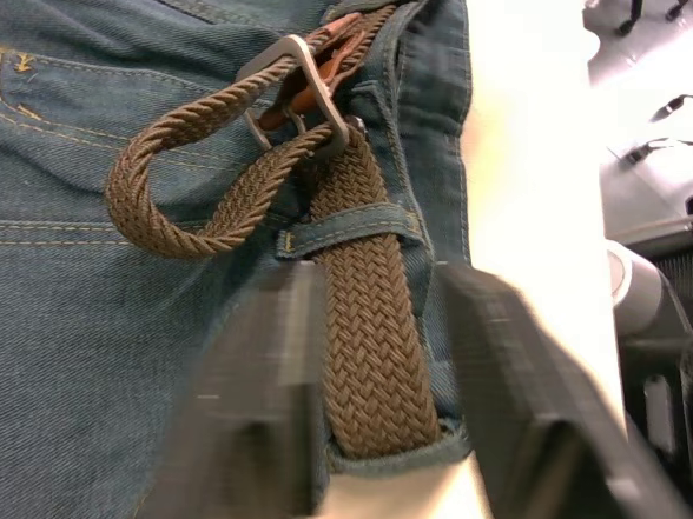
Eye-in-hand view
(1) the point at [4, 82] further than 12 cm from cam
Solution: yes
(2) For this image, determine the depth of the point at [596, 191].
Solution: 27.6 cm
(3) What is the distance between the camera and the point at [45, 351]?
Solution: 15.1 cm
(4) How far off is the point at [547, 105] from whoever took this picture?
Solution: 29.8 cm
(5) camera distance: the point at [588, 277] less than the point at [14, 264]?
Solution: no
